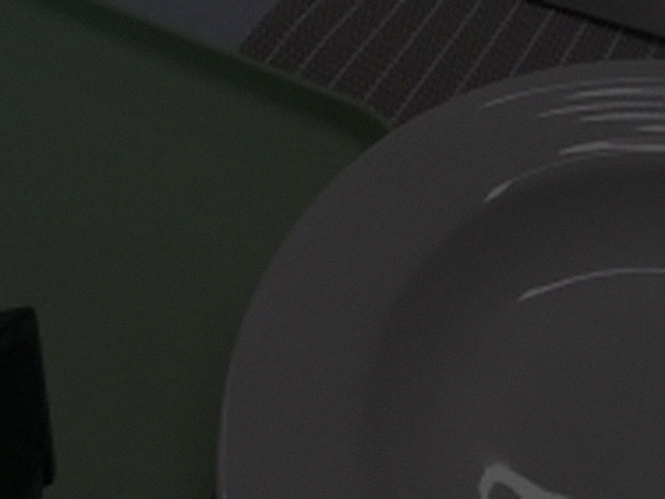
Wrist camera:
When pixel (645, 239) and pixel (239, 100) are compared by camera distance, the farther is pixel (239, 100).
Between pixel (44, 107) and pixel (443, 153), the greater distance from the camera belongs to pixel (44, 107).
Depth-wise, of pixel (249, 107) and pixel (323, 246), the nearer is pixel (323, 246).
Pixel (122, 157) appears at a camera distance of 25 cm.
